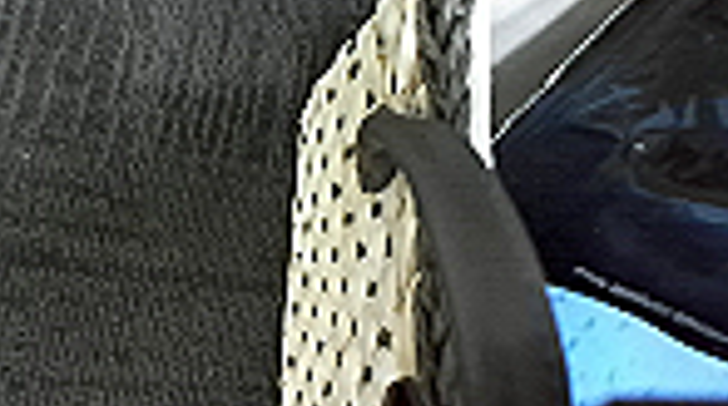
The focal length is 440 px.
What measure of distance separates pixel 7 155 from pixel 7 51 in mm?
57

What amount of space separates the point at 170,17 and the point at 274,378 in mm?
227

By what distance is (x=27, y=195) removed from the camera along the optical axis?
8.92 inches

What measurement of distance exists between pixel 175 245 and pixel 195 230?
14 mm

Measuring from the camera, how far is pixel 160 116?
0.26 metres

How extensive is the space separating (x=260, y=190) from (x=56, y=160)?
109mm

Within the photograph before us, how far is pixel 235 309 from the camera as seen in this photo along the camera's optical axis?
25.8cm

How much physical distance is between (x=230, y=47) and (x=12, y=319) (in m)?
0.19

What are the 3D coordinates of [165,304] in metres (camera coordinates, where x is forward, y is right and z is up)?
(0.244, -0.111, -0.057)

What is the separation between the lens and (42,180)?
23.0 cm

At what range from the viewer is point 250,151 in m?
0.28

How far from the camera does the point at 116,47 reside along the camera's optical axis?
0.25m

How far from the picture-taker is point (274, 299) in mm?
267

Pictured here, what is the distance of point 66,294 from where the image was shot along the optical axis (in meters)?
0.23

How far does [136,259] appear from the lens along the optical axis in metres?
0.24

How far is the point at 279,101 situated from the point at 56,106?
0.12m

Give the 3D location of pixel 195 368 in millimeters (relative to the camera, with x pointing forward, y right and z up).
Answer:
(245, -94, -93)

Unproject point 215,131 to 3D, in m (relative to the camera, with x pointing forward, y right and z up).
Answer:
(0.268, -0.090, 0.044)
